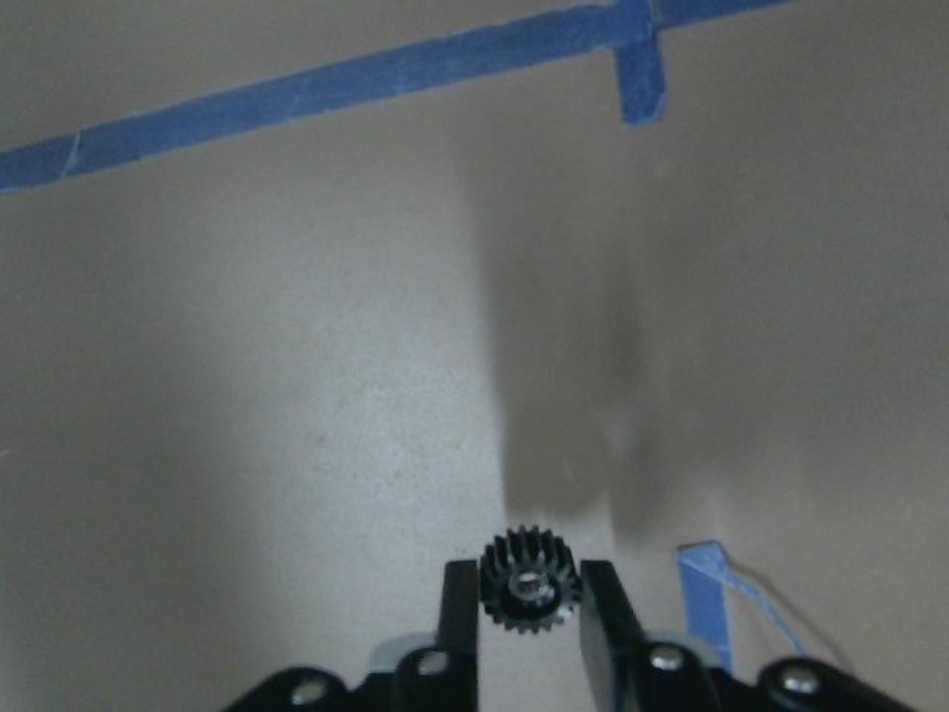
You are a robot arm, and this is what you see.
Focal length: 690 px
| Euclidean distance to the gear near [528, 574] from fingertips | 1.0 centimetres |
